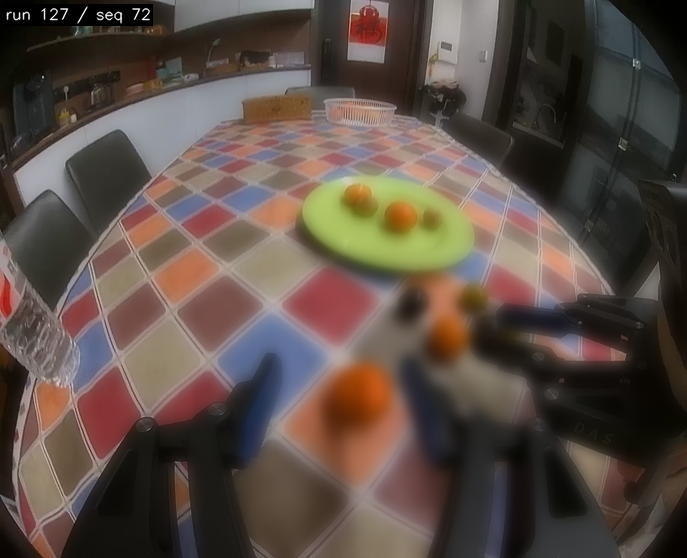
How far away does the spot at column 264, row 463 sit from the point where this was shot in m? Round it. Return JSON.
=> {"answer_m": 0.14}
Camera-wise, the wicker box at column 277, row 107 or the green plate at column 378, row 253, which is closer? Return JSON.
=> {"answer": "green plate"}
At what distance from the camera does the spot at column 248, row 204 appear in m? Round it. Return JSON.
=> {"answer_m": 0.36}
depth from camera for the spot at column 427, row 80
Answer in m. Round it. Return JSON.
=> {"answer_m": 1.65}
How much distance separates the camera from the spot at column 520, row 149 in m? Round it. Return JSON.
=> {"answer_m": 1.60}
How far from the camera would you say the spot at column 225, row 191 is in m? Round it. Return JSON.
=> {"answer_m": 0.39}
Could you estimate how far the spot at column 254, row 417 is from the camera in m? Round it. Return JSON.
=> {"answer_m": 0.08}
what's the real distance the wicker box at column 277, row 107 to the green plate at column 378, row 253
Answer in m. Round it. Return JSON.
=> {"answer_m": 0.84}
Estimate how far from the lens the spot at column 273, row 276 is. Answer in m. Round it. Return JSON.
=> {"answer_m": 0.26}
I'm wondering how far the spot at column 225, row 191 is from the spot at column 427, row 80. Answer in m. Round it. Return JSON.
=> {"answer_m": 2.30}
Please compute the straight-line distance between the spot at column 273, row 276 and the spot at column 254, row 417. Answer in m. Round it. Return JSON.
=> {"answer_m": 0.19}
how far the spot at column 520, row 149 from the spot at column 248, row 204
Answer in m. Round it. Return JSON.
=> {"answer_m": 2.33}
